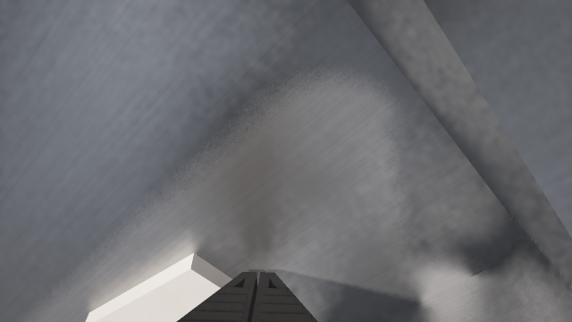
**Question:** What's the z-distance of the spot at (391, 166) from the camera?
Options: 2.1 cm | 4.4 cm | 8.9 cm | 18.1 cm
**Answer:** 8.9 cm

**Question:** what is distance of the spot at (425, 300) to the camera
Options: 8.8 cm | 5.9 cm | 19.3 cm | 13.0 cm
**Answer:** 13.0 cm

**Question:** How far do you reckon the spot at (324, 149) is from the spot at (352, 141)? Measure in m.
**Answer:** 0.007 m

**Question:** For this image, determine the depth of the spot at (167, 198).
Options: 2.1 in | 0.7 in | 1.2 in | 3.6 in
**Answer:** 3.6 in

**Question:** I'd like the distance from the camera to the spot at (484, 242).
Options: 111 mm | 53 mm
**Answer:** 111 mm

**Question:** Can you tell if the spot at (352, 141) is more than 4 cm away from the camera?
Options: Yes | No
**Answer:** Yes

